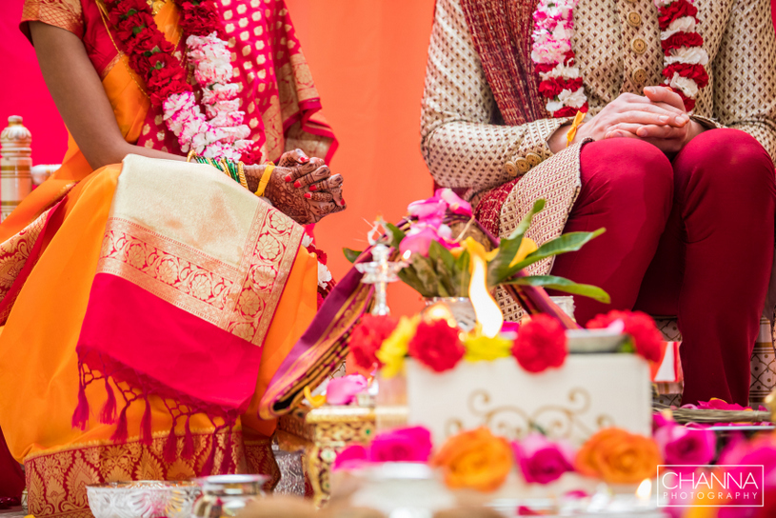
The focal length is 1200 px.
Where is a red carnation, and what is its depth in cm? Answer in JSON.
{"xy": [635, 330], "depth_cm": 148.4}
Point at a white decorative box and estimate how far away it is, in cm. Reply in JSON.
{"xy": [532, 397], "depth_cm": 143.3}
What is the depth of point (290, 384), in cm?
175.4
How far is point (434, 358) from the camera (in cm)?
142.0
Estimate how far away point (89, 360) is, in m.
2.15
